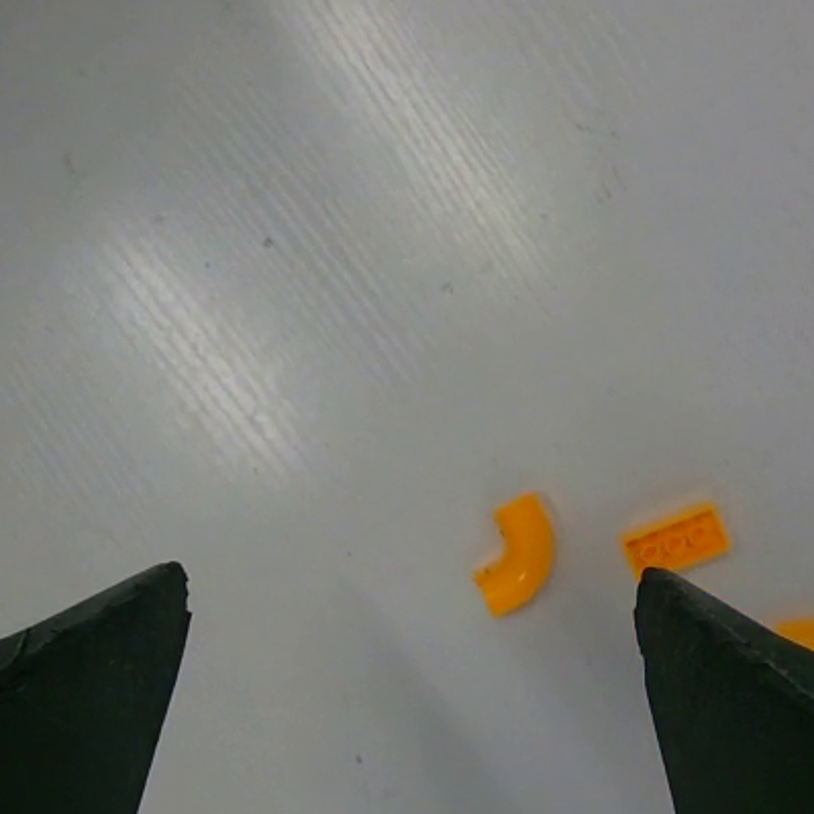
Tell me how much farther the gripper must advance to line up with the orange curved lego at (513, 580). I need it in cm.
6.5 cm along the approach axis.
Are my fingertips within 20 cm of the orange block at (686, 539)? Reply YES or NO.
YES
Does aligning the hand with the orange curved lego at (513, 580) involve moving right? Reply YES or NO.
YES
